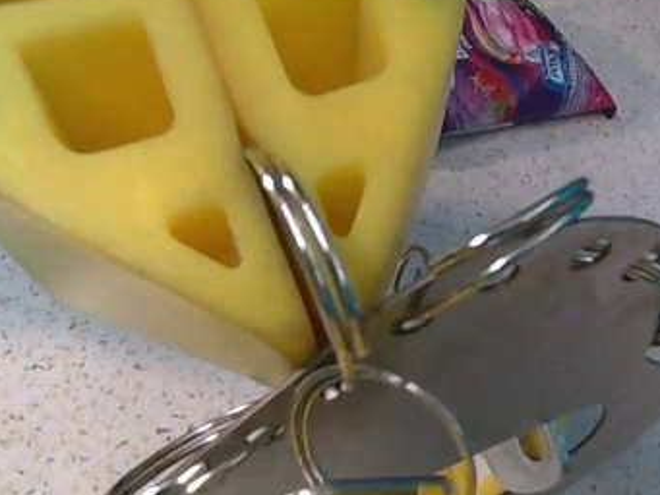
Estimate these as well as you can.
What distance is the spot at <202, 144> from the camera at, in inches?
About 2.6 in.
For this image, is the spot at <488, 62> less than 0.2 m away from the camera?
No.
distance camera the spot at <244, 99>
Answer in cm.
About 6.9 cm.
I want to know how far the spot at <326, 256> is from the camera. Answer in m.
About 0.066 m.
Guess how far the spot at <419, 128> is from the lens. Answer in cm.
About 7.2 cm.
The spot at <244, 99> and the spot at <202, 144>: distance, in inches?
About 0.2 in.
